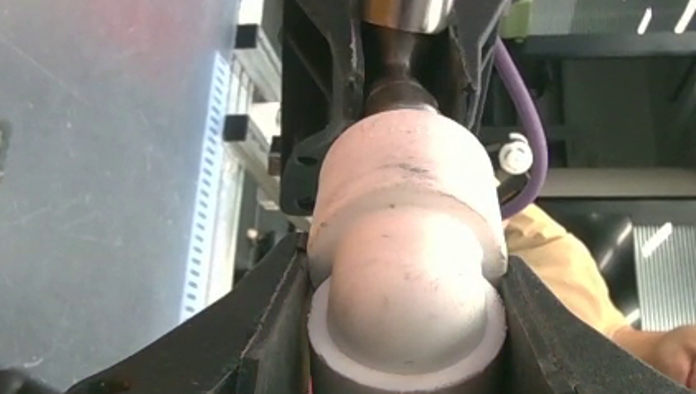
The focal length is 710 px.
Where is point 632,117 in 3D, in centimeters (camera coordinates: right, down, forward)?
(170.5, -47.4, 411.3)

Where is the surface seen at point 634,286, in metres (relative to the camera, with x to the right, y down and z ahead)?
(1.608, 0.499, 3.901)

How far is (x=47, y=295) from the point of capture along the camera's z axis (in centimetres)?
45.3

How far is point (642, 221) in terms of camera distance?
13.003ft

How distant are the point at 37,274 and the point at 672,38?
4254 mm

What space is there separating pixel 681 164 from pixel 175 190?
3.976m

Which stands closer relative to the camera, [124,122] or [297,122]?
[297,122]

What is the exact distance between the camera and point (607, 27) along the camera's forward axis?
4.142 m

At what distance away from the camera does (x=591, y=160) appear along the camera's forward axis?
4153 mm

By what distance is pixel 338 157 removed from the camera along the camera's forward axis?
14.0 cm

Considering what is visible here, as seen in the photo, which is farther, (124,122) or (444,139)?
(124,122)

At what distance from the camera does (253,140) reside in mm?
774

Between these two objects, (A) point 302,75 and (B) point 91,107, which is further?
(B) point 91,107

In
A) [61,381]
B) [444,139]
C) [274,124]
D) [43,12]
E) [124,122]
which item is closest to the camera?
[61,381]

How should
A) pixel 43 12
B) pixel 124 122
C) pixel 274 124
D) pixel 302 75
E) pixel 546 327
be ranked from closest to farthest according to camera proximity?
pixel 546 327 → pixel 302 75 → pixel 43 12 → pixel 124 122 → pixel 274 124

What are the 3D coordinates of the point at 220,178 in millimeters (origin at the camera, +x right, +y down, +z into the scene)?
(-129, -20, 741)

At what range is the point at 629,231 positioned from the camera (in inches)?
156.45

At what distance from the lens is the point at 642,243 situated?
394.3cm

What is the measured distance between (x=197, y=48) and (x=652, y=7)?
405.7 centimetres

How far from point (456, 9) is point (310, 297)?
121 mm

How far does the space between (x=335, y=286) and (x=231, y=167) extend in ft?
2.233

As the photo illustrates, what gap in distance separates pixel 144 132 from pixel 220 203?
0.180 meters

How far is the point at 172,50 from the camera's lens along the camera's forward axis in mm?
623
